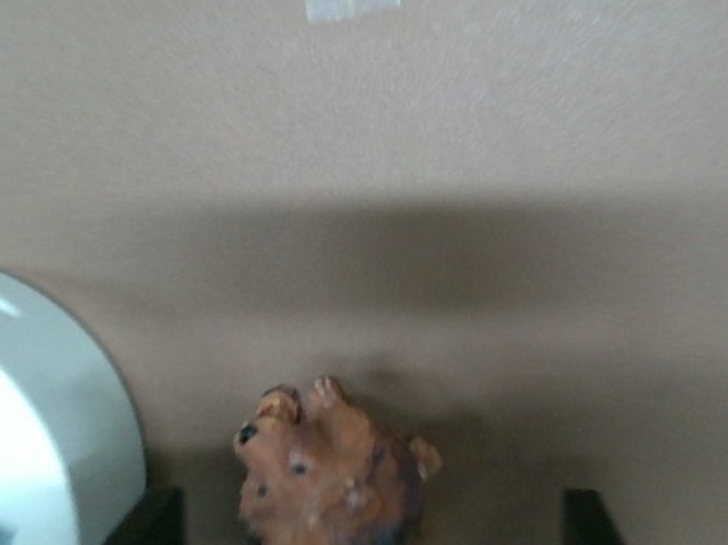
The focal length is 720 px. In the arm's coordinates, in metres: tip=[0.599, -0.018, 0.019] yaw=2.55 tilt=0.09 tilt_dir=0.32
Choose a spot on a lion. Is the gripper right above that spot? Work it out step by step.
Lion: at (336, 521)
Where the gripper would land: (373, 511)
Error right in the image ≈ -0.002 m
Error up in the image ≈ 0.016 m
Image right, in the arm's axes = (cos(yaw), sin(yaw)) = (cos(2.55), sin(2.55)) = (-0.830, 0.558)
Image up, in the arm's axes = (-sin(yaw), cos(yaw)) = (-0.558, -0.830)
Move = error right · image right + error up · image up = -0.002 · (-0.830, 0.558) + 0.016 · (-0.558, -0.830) = (-0.007, -0.014) m
Target = tip + move = (0.599, -0.018) + (-0.007, -0.014) = (0.592, -0.032) m
Length of the move = √((-0.007)² + (-0.014)²) = 0.016 m
Lined up (within 0.02 m)? 0.016 < 0.02, so yes
